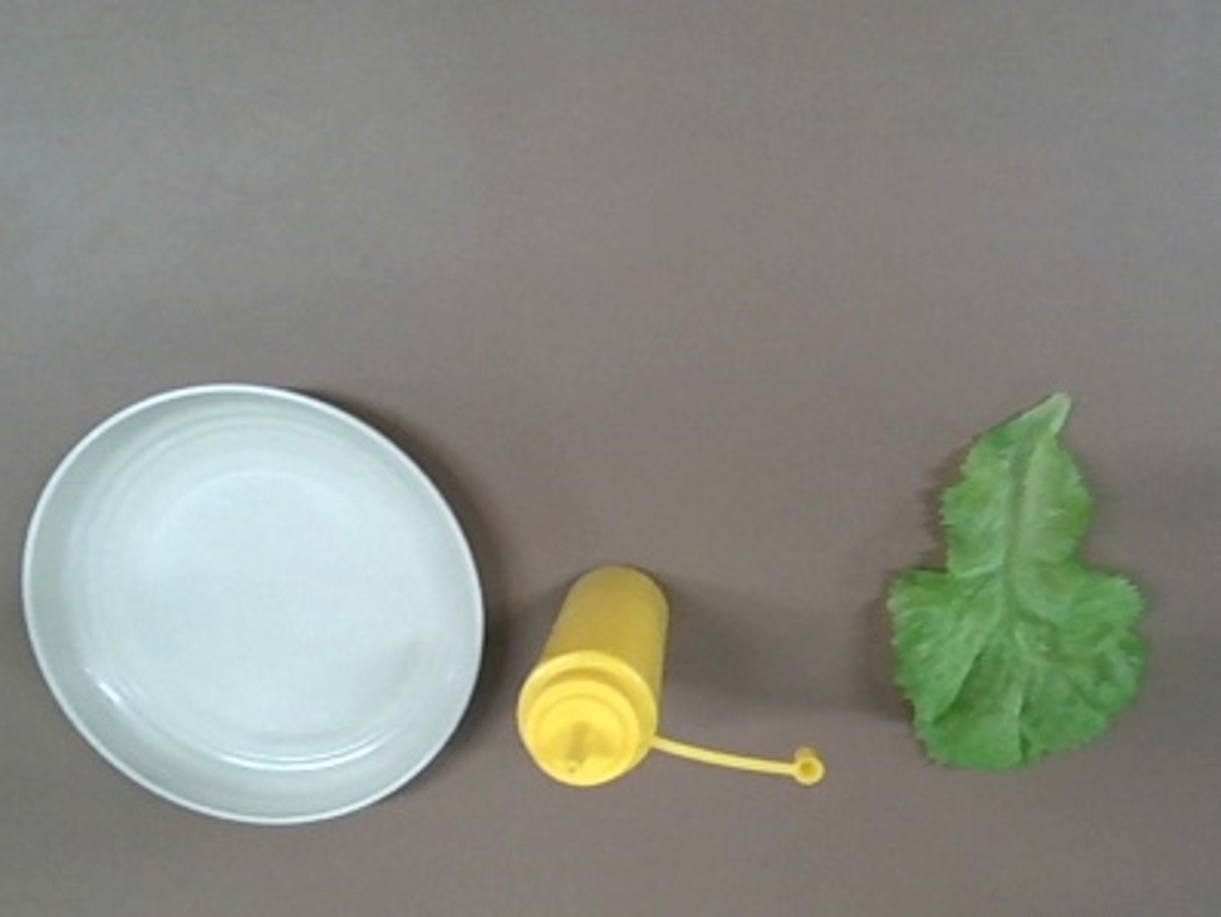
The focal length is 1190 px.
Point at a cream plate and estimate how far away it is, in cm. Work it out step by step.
Location: (250, 581)
Endpoints: (26, 605), (480, 605)
Size in the image = 480 − 26 = 454 px
Physical size ≈ 19.7 cm
Depth = focal length × physical size ÷ size in the image = 1190 × 19.7 ÷ 454 = 51.6 cm
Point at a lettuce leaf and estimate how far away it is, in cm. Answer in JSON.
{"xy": [1020, 651], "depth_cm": 53.0}
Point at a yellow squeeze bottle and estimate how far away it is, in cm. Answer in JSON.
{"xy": [590, 703], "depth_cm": 39.0}
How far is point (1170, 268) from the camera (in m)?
0.500
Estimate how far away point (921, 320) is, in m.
0.506
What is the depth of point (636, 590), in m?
0.496
